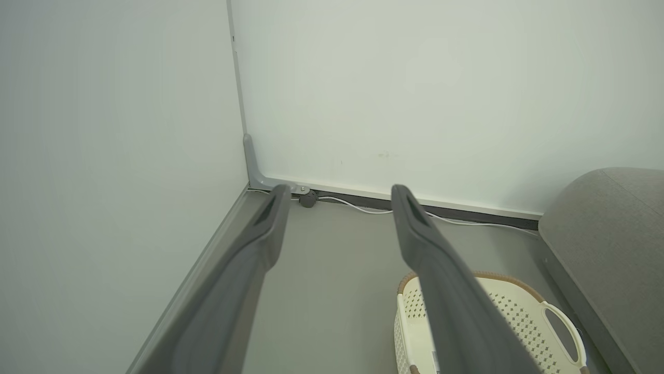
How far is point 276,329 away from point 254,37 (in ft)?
1.981

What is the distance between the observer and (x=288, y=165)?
2.409 feet

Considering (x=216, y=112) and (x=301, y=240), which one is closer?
(x=216, y=112)

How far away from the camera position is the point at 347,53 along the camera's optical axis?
0.557 m

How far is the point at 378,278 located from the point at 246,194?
457 millimetres

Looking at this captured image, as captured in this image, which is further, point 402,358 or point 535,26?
point 535,26

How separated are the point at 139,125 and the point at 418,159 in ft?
1.983

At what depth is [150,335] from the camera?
394mm

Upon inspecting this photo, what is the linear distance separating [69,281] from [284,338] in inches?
13.40

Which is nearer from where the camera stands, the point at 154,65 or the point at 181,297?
the point at 154,65

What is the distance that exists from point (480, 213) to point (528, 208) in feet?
0.449

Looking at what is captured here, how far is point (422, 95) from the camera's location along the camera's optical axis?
593 mm

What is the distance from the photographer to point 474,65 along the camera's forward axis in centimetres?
54.6

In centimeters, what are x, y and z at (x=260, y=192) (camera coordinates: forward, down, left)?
(80.7, 3.9, 22.3)

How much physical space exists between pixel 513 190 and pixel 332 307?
23.23 inches

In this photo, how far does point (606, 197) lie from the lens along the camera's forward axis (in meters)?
0.475

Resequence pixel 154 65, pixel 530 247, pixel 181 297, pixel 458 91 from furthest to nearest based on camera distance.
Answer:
pixel 530 247, pixel 458 91, pixel 181 297, pixel 154 65

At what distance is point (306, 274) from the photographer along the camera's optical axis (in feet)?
1.904

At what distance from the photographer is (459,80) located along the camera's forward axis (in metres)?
0.565

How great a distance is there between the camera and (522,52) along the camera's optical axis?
1.708ft

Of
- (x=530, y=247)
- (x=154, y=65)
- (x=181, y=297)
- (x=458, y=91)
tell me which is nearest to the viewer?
(x=154, y=65)

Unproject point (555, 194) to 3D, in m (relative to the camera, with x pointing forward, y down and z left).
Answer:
(0.699, 0.039, -0.634)

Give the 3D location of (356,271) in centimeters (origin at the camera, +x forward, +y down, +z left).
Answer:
(59.7, 21.4, -5.9)
